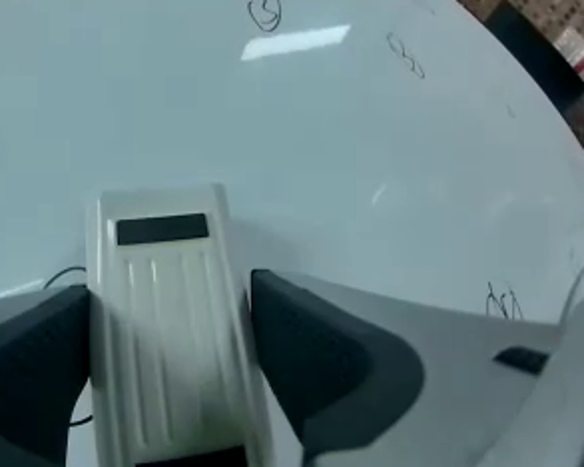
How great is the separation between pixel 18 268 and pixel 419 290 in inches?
8.40

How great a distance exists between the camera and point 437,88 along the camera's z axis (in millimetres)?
316

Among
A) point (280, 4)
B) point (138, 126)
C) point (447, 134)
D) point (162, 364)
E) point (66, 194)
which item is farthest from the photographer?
point (447, 134)

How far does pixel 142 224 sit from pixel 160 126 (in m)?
0.082

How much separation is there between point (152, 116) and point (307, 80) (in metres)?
0.128

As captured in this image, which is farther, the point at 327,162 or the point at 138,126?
the point at 327,162

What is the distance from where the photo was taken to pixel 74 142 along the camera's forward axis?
116 millimetres

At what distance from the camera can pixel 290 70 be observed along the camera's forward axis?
212mm

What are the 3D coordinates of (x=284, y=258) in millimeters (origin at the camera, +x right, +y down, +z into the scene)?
(-4, 13, 166)

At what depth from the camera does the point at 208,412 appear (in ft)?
0.288

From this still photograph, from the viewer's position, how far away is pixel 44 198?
103 millimetres

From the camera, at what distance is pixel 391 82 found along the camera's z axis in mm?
274

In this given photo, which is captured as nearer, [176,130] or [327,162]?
[176,130]

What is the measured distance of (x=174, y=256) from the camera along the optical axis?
0.293 feet

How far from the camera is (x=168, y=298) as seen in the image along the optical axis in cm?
8.7

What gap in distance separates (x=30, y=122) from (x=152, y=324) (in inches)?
4.75

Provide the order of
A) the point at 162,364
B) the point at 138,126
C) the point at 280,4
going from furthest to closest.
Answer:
the point at 280,4 → the point at 138,126 → the point at 162,364

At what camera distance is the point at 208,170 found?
0.151 m

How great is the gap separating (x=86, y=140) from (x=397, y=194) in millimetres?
199

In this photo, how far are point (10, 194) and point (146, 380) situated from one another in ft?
0.326

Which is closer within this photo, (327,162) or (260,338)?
(260,338)

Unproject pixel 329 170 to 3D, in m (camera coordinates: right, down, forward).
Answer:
(0.024, -0.038, 0.194)

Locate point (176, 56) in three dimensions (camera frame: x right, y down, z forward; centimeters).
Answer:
(-7.0, -11.5, 16.4)
